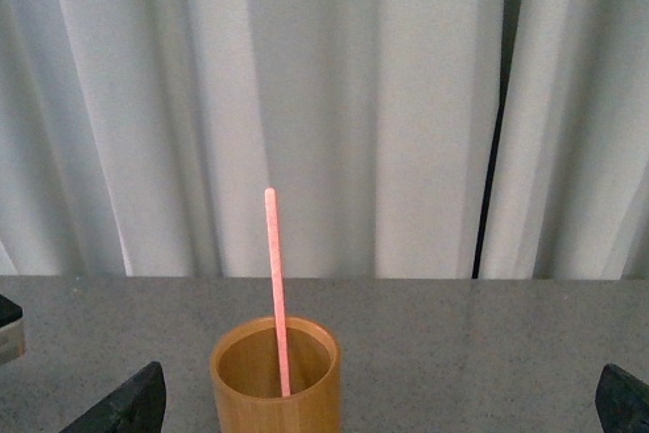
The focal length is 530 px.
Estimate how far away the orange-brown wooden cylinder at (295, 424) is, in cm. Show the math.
Actual size: about 7.6 cm
Endpoints: (220, 424), (339, 424)
Apparent size = 339 - 220 = 119 px
Distance = focal length * actual size / apparent size = 530 * 7.6 / 119 = 33.8 cm
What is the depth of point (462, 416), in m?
0.452
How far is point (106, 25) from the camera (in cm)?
50.2
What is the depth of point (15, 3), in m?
0.545
